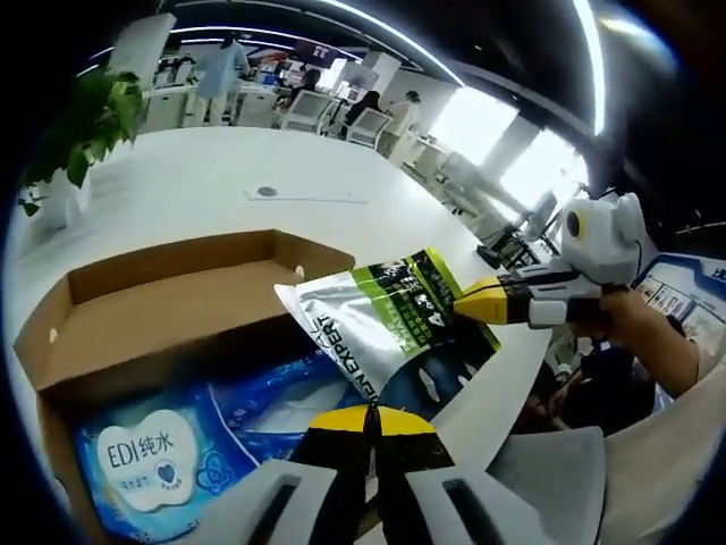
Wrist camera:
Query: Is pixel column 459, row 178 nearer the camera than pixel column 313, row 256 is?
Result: nope
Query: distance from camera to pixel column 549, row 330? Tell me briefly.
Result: 0.618 m or so.
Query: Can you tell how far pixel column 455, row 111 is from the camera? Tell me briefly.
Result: Close to 3.535 m.
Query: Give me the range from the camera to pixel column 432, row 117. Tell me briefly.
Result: Close to 3.816 m.
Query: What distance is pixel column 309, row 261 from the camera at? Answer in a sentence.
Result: The camera is 0.237 m from pixel column 309, row 261.
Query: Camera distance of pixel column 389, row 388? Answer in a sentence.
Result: Pixel column 389, row 388 sits about 0.160 m away.
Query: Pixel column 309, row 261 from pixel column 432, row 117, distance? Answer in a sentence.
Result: It's about 5.264 m.
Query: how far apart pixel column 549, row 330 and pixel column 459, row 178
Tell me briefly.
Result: Best guess: 3.819 m.
